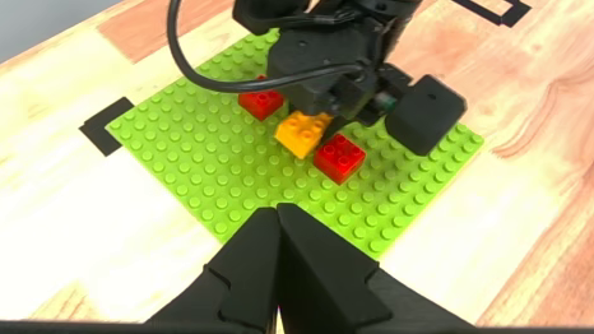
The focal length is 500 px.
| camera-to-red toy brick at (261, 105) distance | 46cm |
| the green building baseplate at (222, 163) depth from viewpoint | 44cm |
